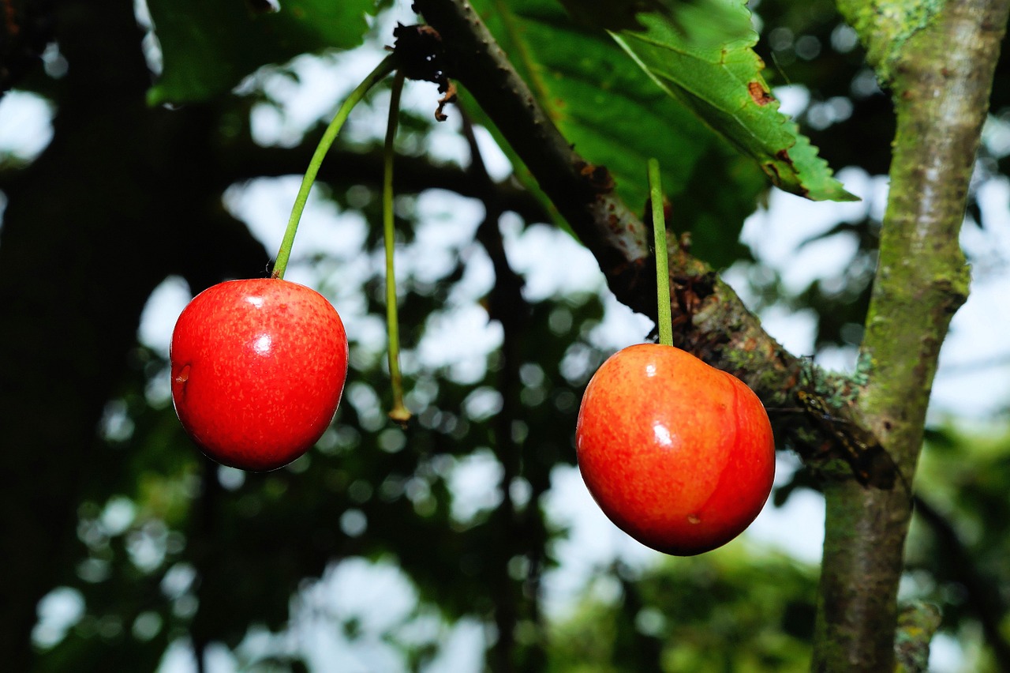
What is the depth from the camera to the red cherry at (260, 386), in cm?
32.9
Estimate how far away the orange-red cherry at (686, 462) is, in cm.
32.6
